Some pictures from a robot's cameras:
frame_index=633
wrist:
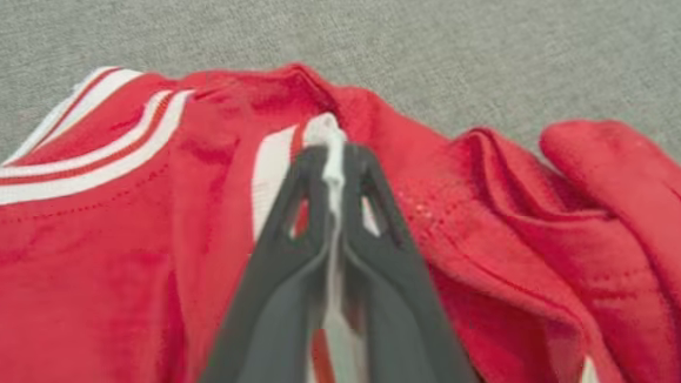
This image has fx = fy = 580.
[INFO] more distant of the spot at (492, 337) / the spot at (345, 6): the spot at (345, 6)
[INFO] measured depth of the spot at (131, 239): 15cm
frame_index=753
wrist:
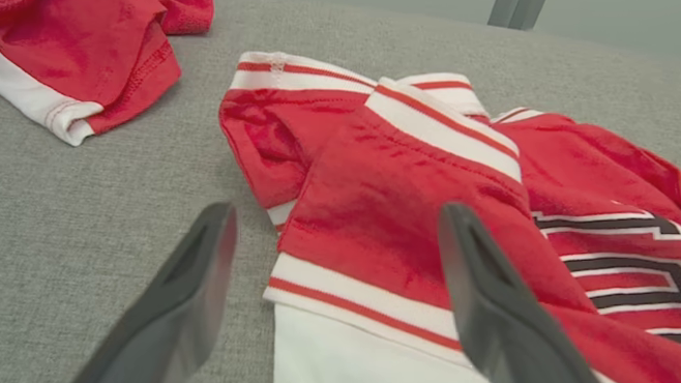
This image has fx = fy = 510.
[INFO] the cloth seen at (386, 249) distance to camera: 18cm
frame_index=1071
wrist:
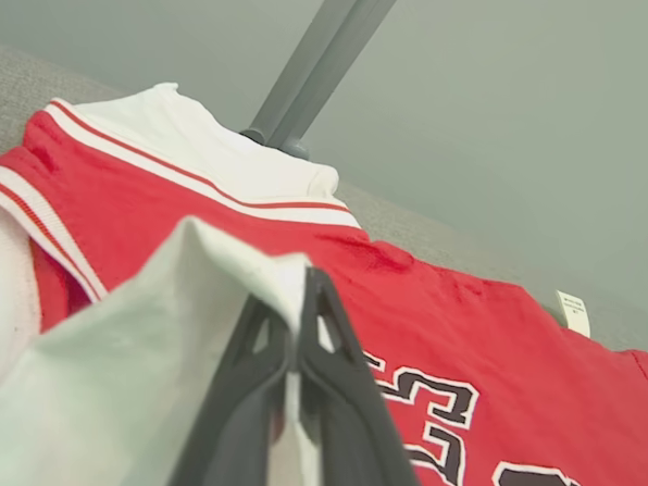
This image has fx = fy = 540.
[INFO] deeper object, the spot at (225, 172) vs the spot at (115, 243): the spot at (225, 172)
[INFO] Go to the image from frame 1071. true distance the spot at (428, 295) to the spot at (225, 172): 11cm
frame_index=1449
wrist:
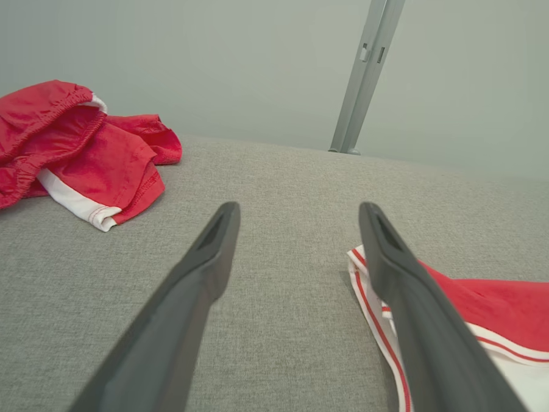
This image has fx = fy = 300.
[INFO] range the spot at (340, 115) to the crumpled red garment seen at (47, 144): 49cm
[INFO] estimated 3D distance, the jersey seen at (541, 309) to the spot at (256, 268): 25cm
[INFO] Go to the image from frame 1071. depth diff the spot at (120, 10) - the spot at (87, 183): 23cm
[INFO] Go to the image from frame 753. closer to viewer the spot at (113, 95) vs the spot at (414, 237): the spot at (414, 237)
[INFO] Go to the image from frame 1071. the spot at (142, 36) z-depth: 43cm
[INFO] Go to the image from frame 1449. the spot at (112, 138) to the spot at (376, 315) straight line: 28cm
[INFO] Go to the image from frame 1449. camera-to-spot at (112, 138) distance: 29cm
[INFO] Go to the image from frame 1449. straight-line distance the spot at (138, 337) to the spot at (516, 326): 29cm
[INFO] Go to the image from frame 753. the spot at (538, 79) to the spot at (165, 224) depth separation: 13cm
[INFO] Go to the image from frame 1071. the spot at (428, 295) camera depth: 27cm
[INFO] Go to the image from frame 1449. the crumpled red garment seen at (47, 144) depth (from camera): 28cm
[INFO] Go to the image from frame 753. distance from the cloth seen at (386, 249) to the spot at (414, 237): 1cm
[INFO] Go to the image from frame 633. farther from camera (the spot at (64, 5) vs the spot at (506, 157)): the spot at (64, 5)
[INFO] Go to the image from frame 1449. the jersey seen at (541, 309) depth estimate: 24cm
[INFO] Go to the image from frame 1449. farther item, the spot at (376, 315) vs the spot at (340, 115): the spot at (340, 115)
